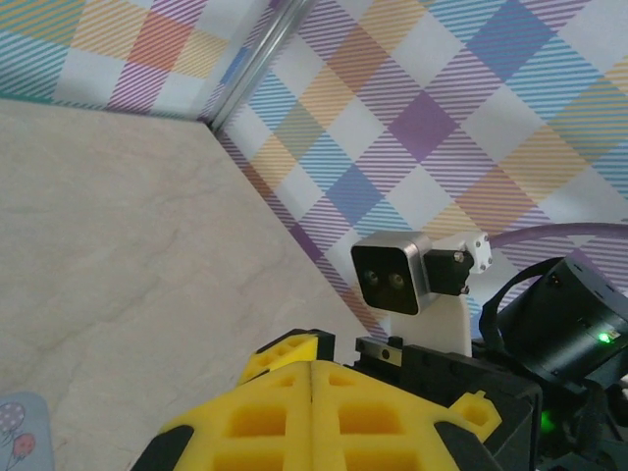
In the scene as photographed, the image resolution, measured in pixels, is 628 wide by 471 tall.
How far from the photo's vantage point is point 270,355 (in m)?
0.23

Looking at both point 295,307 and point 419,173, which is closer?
point 295,307

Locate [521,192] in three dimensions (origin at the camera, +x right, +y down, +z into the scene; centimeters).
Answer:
(33.9, -7.0, 60.8)

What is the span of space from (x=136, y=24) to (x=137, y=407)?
0.53 meters

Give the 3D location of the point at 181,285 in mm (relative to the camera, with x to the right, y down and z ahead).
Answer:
(-162, 61, 488)

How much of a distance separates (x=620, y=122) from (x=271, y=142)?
0.59 m

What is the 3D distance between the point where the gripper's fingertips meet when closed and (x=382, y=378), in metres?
0.16

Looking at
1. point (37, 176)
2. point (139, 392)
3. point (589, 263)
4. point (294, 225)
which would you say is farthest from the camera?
point (294, 225)

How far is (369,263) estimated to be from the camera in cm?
22.0

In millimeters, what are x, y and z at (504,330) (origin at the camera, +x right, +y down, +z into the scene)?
(119, 57, 232)

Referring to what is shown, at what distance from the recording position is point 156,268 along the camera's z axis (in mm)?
479

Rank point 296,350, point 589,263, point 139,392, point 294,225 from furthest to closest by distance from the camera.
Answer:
1. point 294,225
2. point 589,263
3. point 139,392
4. point 296,350

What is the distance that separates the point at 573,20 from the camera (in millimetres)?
540

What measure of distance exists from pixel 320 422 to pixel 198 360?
15.97 inches

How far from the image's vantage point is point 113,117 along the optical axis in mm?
621

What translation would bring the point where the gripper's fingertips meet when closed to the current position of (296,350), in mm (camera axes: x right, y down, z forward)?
(-8, 32, 133)

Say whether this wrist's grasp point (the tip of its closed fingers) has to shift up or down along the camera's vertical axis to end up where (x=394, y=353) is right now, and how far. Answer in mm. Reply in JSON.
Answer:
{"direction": "down", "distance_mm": 34}

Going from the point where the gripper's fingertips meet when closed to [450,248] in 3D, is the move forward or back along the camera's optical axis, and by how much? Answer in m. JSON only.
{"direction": "forward", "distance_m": 0.105}

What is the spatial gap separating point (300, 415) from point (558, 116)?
660 millimetres

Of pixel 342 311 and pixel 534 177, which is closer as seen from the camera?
pixel 534 177

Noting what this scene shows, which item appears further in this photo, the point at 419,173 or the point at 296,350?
the point at 419,173

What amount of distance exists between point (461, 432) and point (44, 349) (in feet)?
1.27

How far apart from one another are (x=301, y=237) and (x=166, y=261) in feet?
1.21

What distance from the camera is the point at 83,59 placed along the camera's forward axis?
55.4 cm

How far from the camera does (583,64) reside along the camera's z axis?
1.780 ft

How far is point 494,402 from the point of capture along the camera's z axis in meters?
0.16

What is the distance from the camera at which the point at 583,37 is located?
53.8cm
